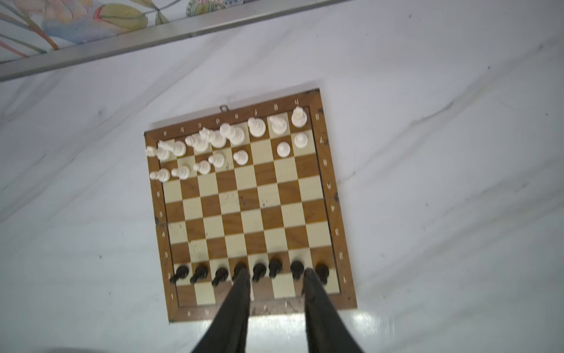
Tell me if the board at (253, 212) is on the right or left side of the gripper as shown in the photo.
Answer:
Left
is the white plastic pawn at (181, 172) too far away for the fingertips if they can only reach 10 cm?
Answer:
Yes
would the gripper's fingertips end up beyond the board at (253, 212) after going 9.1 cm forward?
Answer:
No
